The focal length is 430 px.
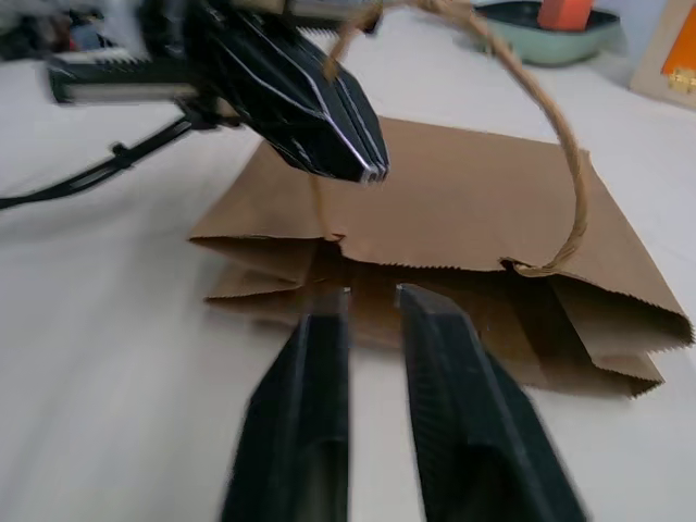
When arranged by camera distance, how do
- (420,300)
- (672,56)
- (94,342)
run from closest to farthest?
1. (420,300)
2. (94,342)
3. (672,56)

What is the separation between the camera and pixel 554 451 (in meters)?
0.06

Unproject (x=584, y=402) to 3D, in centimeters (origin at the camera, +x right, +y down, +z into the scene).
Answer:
(10.4, 6.1, 18.3)

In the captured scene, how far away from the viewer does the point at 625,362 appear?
177 mm

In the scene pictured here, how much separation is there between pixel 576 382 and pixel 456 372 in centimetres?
15.4

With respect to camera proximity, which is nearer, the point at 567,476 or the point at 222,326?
the point at 567,476

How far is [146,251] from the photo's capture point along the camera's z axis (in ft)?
0.83

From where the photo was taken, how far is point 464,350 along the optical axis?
0.225ft

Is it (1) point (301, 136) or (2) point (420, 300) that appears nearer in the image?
(2) point (420, 300)

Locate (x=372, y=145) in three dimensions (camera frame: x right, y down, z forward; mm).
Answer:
(9, -33, 122)

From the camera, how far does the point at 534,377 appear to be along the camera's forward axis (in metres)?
0.19

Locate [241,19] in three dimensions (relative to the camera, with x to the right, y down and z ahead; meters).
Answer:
(-0.032, -0.077, 0.136)

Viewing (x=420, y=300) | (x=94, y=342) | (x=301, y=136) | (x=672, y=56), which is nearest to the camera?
(x=420, y=300)

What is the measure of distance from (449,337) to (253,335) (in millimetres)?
146

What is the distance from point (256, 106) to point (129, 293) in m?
0.15

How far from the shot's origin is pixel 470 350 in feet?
0.23

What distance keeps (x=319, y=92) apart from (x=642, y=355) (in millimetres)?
167

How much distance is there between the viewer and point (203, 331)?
8.19 inches

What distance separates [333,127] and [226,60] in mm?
47

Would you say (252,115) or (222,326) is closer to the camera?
(252,115)

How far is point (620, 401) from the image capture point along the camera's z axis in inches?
7.22

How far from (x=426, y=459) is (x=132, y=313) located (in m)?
0.19

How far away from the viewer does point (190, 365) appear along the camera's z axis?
7.68 inches
